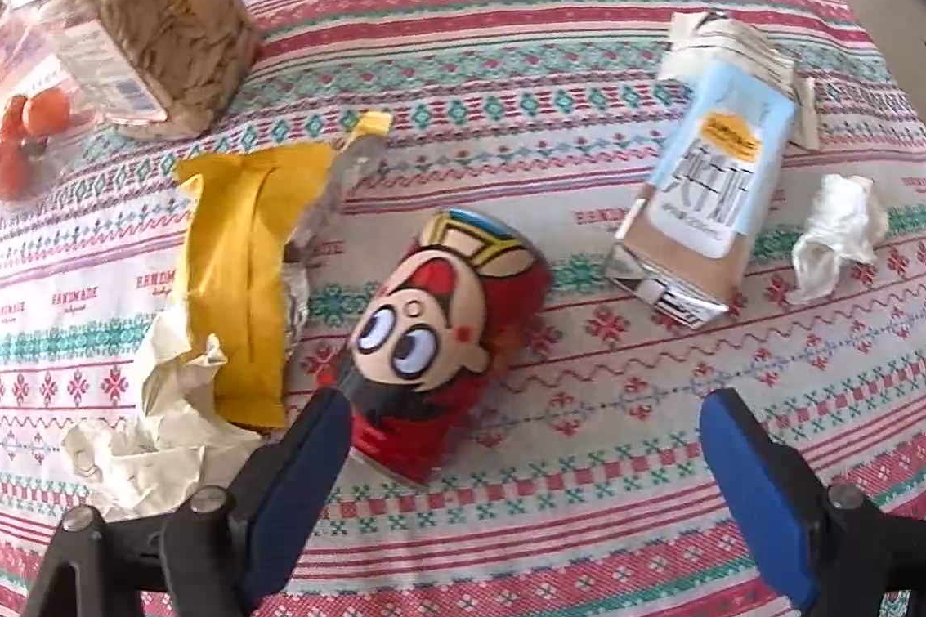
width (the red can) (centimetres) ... 4.5
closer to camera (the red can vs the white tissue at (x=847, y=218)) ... red can
